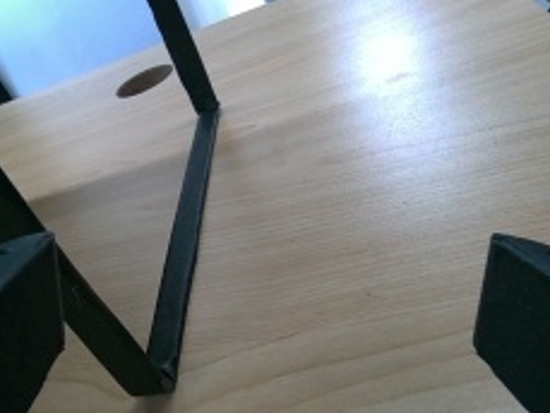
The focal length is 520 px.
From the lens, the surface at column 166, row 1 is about 0.274 metres away.
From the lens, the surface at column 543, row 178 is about 0.187 metres away.
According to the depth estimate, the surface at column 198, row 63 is 0.298 metres from the camera.
